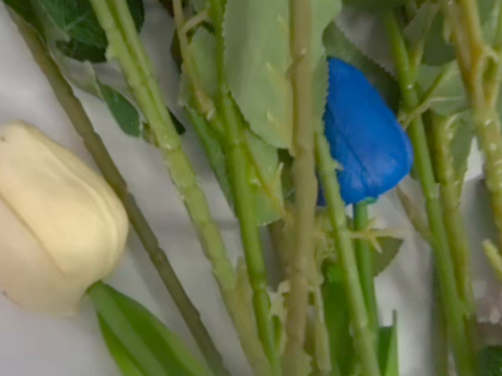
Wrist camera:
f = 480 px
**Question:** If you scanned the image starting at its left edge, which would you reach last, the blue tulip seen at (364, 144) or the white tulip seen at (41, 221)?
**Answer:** the blue tulip

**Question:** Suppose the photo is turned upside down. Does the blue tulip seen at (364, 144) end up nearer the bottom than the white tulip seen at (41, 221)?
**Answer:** yes

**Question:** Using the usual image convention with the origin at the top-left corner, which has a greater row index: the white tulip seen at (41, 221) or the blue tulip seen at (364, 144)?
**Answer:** the white tulip

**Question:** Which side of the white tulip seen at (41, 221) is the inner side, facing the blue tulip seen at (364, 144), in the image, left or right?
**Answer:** right

